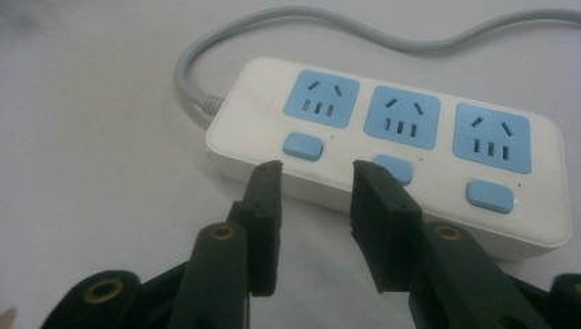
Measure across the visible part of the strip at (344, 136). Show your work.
Physical span ≈ 16.4 cm
Endpoints: (225, 102), (567, 200)
Apparent span = √((567 - 225)² + (200 - 102)²) = 356 px
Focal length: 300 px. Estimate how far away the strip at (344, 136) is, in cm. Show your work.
Distance = focal length × physical span / apparent span = 300 × 16.4 / 356 = 13.8 cm
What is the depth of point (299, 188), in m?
0.148
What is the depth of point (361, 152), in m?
0.141
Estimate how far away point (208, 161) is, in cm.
17.7
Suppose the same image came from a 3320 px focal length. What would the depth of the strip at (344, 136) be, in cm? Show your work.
Distance = focal length × physical span / apparent span = 3320 × 16.4 / 356 = 152.9 cm
